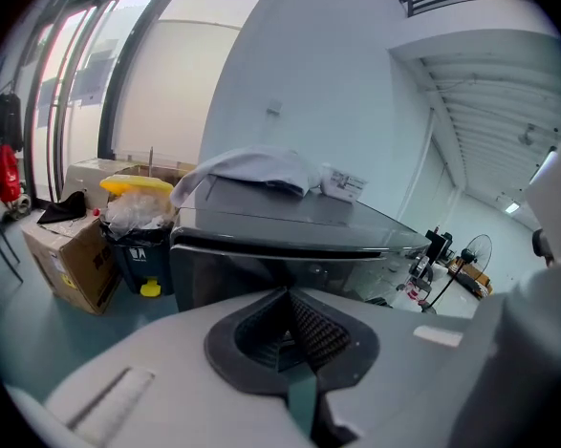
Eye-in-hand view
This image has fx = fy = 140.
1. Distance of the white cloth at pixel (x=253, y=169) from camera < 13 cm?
Nope
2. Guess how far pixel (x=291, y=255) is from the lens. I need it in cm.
11.6
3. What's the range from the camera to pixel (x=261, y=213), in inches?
5.6
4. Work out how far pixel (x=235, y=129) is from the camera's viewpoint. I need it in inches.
28.7
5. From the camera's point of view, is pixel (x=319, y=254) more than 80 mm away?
Yep
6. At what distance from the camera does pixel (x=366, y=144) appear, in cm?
101.0
